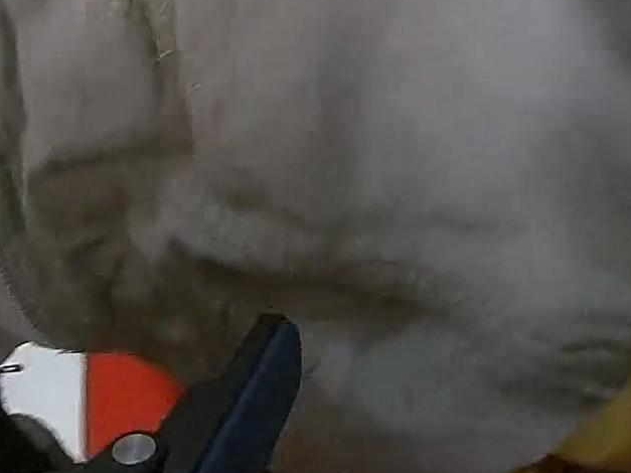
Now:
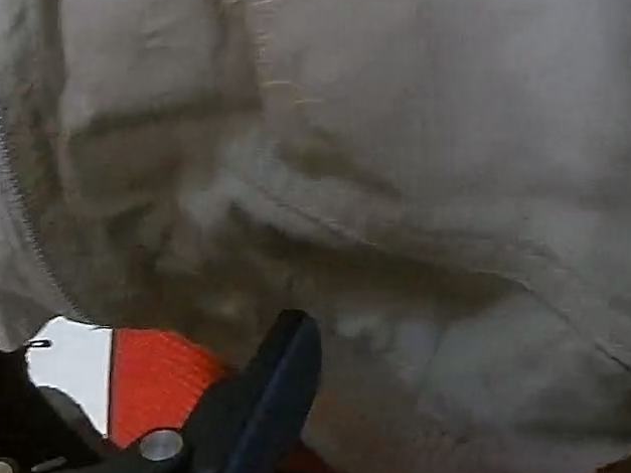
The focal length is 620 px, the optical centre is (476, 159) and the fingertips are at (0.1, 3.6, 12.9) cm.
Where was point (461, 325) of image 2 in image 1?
[380, 345]
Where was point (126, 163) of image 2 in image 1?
[81, 199]
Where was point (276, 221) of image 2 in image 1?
[210, 252]
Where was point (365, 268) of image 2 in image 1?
[290, 293]
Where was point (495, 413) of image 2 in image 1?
[415, 424]
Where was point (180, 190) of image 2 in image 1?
[128, 224]
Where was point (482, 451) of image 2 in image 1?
[406, 460]
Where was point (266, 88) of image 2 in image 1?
[197, 132]
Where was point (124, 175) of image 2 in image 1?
[79, 210]
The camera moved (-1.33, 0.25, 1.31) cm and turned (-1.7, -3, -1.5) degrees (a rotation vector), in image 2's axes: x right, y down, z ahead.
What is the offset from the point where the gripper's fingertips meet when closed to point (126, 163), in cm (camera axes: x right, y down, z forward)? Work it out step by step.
In image 1: (81, 199)
Lens distortion: too large to triangulate
Depth ≈ 13.4 cm
Right of the camera ≈ -8.6 cm
Down from the camera ≈ 0.1 cm
From the fingertips = (right, down, depth) − fingertips = (-8.6, 0.1, 13.4) − (0.1, 3.6, 12.9) = (-8.7, -3.5, 0.5) cm
Is that point where the fingertips would close? no
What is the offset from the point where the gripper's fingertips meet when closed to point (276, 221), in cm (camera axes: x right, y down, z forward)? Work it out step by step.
In image 1: (210, 252)
Lens distortion: too large to triangulate
Depth ≈ 12.5 cm
Right of the camera ≈ -4.2 cm
Down from the camera ≈ 1.3 cm
From the fingertips = (right, down, depth) − fingertips = (-4.2, 1.3, 12.5) − (0.1, 3.6, 12.9) = (-4.3, -2.3, -0.4) cm
Is that point where the fingertips would close? no
